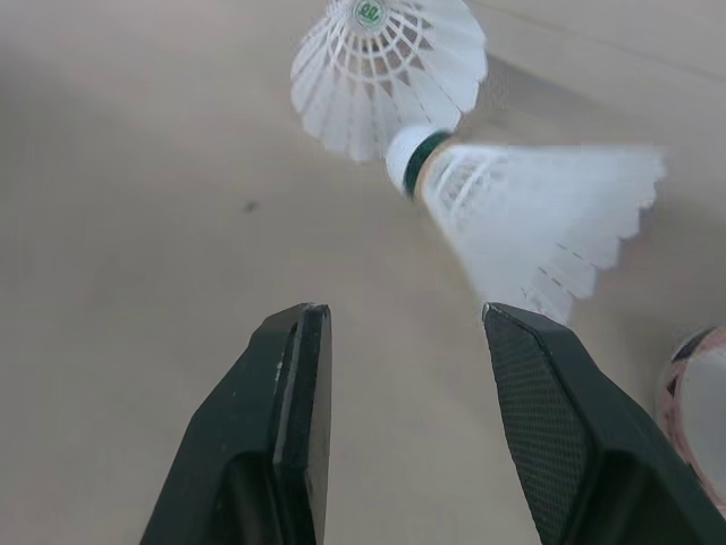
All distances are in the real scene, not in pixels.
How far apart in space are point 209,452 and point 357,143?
141 millimetres

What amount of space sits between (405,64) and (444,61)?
16mm

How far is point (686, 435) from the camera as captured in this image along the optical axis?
0.400ft

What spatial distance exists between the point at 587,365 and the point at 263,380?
4.9 centimetres

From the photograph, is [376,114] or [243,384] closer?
[243,384]

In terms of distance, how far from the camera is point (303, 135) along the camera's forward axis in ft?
0.584

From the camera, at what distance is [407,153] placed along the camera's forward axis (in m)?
0.149

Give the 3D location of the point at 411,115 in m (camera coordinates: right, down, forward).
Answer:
(0.019, -0.064, 0.178)

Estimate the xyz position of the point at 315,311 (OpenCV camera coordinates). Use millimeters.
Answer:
(-9, 7, 85)

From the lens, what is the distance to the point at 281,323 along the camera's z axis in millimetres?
79

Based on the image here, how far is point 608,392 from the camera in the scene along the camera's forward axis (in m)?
0.063

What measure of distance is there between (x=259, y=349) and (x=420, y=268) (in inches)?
3.37

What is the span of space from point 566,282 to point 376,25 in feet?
0.422

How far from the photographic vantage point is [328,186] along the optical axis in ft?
0.551

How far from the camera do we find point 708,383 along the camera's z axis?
4.93 inches

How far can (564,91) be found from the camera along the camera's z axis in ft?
0.593

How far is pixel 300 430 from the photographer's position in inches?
2.41

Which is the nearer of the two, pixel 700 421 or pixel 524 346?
pixel 524 346

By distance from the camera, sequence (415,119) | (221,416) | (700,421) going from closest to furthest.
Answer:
(221,416), (700,421), (415,119)

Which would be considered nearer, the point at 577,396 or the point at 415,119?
the point at 577,396

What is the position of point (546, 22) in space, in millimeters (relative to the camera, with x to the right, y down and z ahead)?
(82, -113, 197)

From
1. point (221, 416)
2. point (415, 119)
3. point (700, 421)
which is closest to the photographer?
point (221, 416)

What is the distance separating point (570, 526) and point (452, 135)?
0.119m
